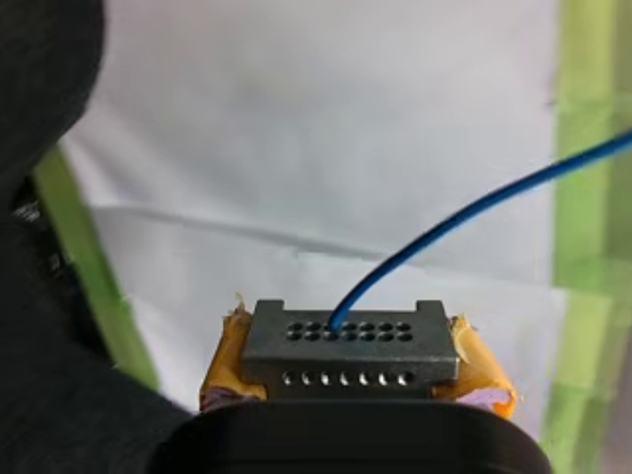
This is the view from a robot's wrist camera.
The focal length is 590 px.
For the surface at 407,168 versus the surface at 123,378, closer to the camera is the surface at 407,168.
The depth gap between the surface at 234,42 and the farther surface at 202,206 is 9.1 centimeters.
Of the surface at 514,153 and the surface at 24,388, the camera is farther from the surface at 24,388.
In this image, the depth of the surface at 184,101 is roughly 42.6 centimeters.
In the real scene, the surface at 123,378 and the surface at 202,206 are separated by 24.7 centimeters, point to point.
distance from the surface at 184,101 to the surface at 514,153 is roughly 22.8 centimeters
